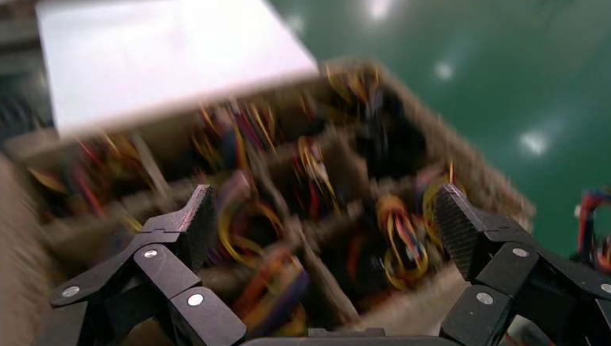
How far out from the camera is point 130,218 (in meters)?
0.29

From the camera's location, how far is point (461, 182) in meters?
0.35

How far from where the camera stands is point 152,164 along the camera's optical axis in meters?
0.32

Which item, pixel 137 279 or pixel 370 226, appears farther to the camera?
pixel 370 226

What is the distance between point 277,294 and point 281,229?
0.09m

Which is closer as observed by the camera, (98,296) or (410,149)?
(98,296)

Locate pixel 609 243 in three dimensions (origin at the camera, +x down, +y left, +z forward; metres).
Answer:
(0.069, -0.296, 0.334)

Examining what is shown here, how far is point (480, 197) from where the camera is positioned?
34.0 centimetres

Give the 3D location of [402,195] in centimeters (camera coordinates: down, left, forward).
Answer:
(2.1, -9.0, 32.3)

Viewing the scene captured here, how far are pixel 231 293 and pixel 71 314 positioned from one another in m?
0.20

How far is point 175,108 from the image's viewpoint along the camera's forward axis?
0.34m

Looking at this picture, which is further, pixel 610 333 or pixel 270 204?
pixel 270 204

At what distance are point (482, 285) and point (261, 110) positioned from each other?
32.7 centimetres

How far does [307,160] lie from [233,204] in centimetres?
7.6

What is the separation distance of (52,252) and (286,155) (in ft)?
0.71

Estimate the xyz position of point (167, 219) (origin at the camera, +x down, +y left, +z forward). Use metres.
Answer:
(0.016, 0.049, 0.119)

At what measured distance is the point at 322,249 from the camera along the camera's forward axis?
1.034 ft

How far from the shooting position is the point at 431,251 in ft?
0.96

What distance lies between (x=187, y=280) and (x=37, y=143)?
0.29 m

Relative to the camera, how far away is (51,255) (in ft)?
0.89

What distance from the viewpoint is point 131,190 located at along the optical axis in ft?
1.07
